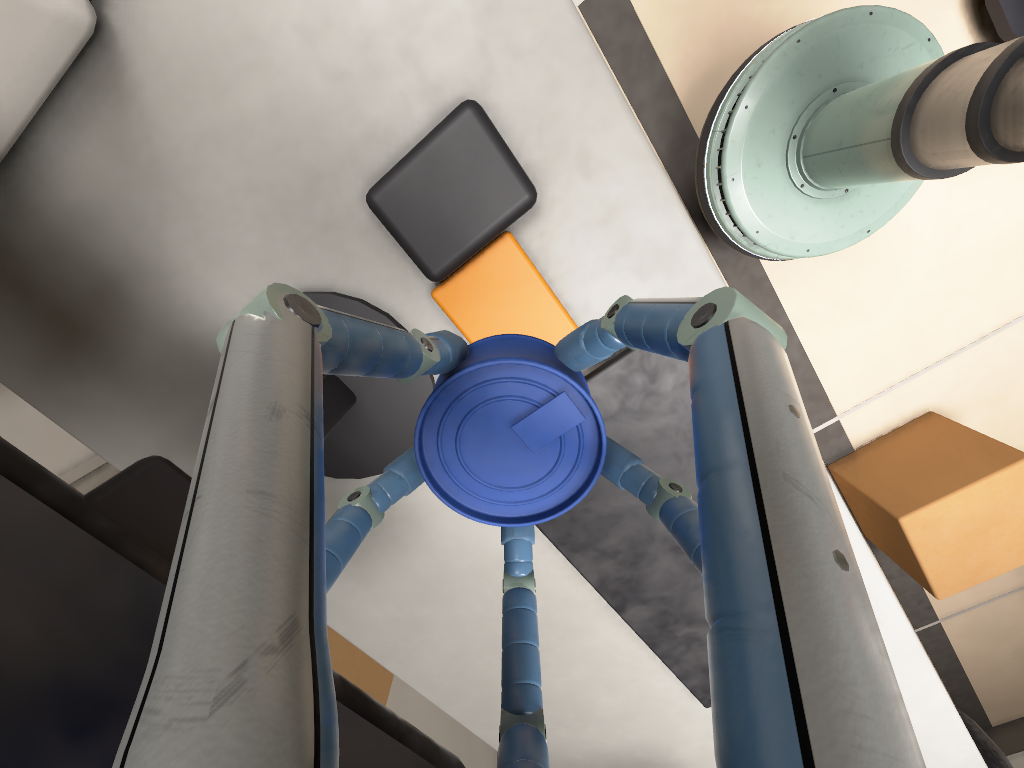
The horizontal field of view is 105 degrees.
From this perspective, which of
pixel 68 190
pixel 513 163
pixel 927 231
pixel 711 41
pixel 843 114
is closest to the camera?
pixel 513 163

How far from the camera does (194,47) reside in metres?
0.326

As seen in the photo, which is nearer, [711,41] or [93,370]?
[93,370]

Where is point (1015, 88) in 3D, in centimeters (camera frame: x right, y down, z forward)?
(57.5, -33.7, 45.3)

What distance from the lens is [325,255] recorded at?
0.388 meters

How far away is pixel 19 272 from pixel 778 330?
2.092 feet

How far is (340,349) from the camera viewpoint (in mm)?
82

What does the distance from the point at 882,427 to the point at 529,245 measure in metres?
1.555

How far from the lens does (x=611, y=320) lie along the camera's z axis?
0.121m

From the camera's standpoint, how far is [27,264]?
39.2 centimetres

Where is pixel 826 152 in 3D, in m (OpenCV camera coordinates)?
(0.560, -0.412, 0.706)

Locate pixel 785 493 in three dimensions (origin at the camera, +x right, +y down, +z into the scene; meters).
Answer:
(0.031, 0.012, 0.044)

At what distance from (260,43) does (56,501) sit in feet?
1.187

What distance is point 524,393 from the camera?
0.143 metres

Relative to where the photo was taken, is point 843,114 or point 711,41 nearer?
point 843,114

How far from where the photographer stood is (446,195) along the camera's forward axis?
0.344 m

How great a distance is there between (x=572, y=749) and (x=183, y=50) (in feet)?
3.527

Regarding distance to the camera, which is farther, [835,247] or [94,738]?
[835,247]

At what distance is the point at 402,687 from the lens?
1.298 m

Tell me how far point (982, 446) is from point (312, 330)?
1.731 m

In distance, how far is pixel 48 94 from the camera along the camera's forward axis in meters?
0.329

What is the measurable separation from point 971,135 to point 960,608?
6.937 feet

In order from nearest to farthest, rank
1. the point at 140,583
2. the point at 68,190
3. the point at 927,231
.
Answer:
the point at 140,583, the point at 68,190, the point at 927,231
